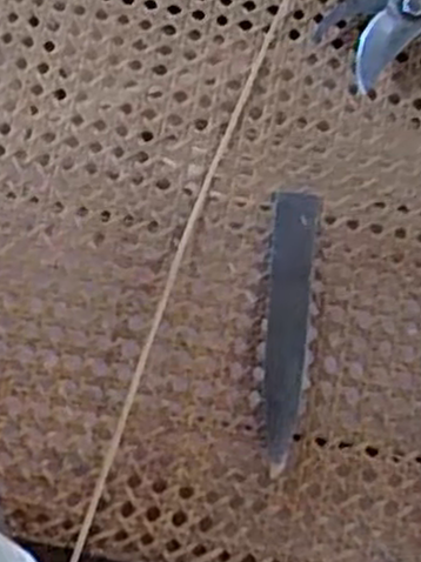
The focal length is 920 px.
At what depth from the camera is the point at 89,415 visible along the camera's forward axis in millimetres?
468

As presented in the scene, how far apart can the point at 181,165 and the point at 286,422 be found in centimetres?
14.3

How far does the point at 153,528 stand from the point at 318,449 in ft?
0.289

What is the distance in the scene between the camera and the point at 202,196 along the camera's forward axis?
0.487 metres

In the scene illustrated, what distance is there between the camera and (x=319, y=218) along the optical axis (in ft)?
1.595

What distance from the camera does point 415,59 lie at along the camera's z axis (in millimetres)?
498

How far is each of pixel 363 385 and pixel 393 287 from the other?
53 millimetres

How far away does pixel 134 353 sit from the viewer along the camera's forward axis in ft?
1.553

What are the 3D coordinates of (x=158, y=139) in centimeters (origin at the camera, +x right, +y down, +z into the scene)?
(-2.8, -7.6, 49.3)

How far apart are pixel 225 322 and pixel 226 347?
0.012m

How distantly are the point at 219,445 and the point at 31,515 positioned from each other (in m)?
0.096

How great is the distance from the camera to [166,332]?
477 millimetres

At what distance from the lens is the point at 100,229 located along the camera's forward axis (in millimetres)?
485

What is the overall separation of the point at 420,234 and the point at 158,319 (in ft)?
0.476

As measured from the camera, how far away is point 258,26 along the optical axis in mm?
504

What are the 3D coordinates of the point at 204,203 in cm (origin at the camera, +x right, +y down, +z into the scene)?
(-0.3, -4.1, 48.6)

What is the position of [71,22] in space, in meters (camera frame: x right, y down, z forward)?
(-0.078, -0.143, 0.502)

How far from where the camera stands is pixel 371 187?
1.609 ft
